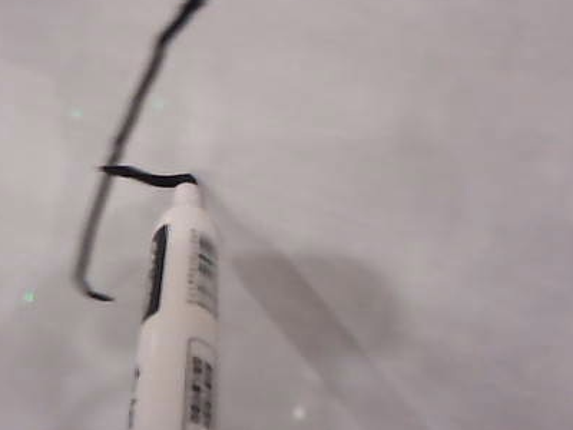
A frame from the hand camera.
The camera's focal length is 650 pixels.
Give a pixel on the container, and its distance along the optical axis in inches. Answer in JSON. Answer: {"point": null, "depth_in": null}
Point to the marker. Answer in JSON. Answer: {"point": [176, 361]}
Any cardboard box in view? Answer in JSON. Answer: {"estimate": false}
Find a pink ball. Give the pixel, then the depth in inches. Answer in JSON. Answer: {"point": null, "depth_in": null}
